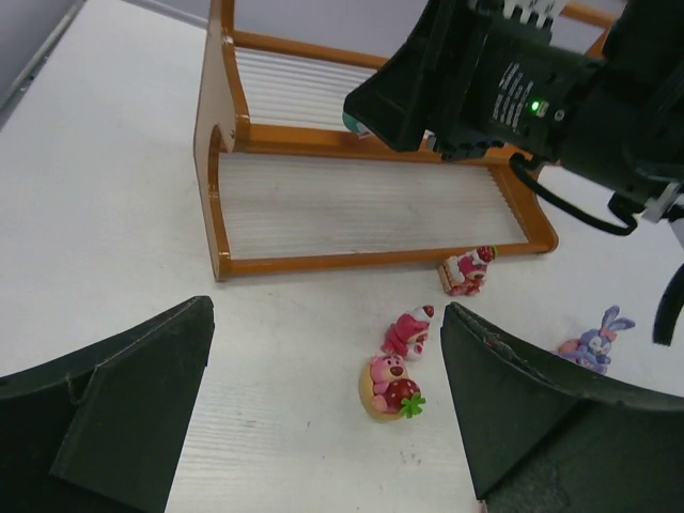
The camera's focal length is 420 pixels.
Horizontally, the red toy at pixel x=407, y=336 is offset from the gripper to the right.
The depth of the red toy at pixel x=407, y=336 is 0.423m.
